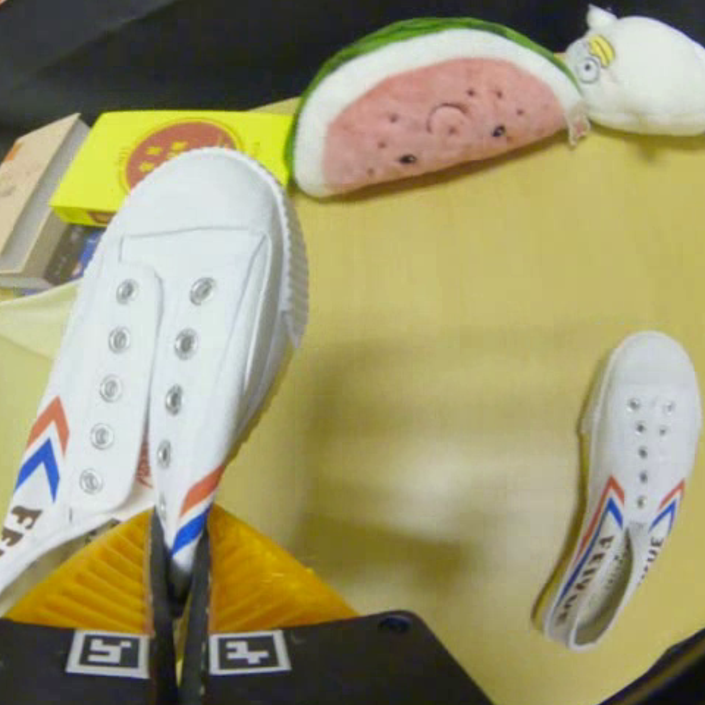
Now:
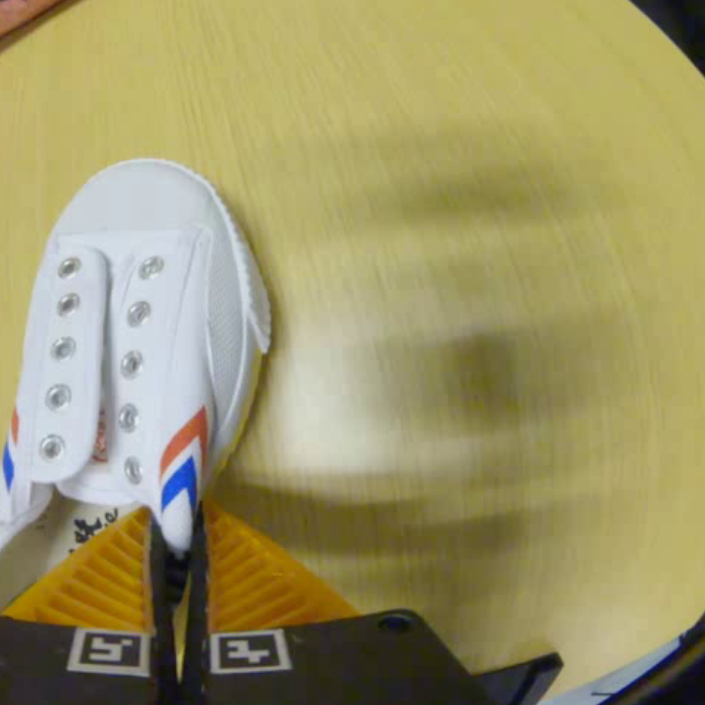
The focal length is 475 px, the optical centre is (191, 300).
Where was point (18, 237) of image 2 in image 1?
[539, 360]
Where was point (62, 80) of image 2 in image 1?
[549, 233]
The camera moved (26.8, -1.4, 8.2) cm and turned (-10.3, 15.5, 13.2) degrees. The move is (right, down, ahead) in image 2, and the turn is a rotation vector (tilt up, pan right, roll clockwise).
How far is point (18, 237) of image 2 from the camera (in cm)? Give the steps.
In image 1: (539, 360)
Lens distortion: too large to triangulate
Depth ≈ 25.2 cm
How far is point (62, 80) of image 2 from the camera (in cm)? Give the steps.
In image 1: (549, 233)
Lens distortion: too large to triangulate
Depth ≈ 27.4 cm
